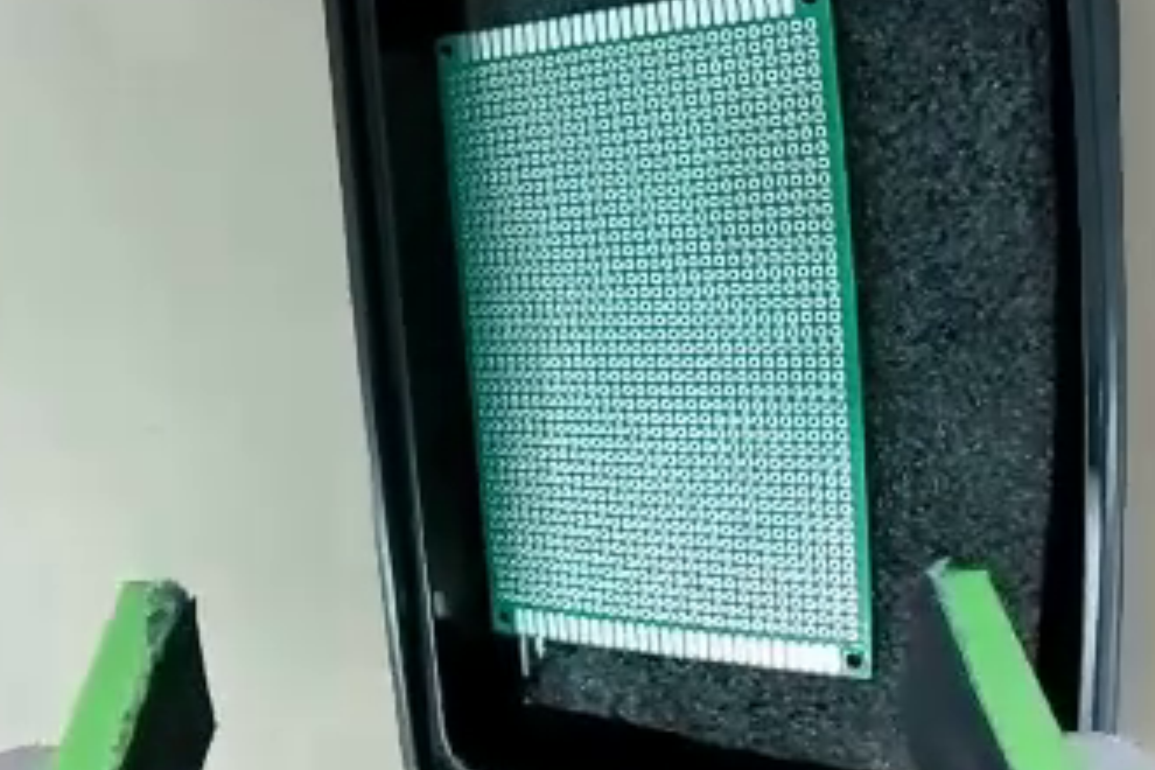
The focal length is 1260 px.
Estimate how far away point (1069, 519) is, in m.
0.183
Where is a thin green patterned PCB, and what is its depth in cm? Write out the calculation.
Pixel: (642, 155)
Endpoints: (632, 9), (691, 654)
Apparent span = √((691 − 632)² + (654 − 9)²) = 648 px
Physical span ≈ 12.0 cm
Distance = focal length × physical span / apparent span = 1260 × 12.0 / 648 = 23.3 cm
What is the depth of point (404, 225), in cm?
23.7
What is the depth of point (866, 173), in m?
0.203
